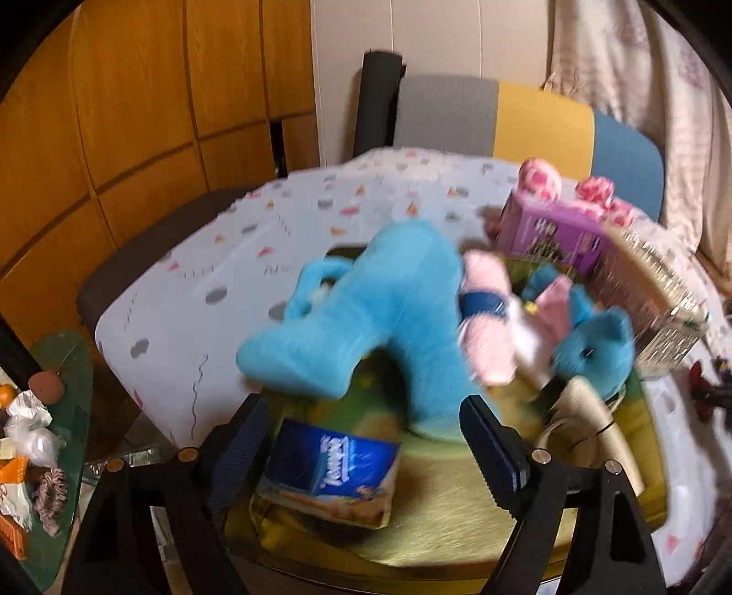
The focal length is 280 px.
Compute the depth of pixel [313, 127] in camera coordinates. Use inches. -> Pixel [313, 127] sits about 46.2 in away.
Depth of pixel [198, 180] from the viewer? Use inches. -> Looks like 28.2 in.
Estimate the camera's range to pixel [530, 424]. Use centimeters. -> 18.2 cm.
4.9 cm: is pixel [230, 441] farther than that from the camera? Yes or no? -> yes
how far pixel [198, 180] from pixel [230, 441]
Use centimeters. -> Close to 94.6 cm.
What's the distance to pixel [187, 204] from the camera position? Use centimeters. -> 62.5 cm, roughly.
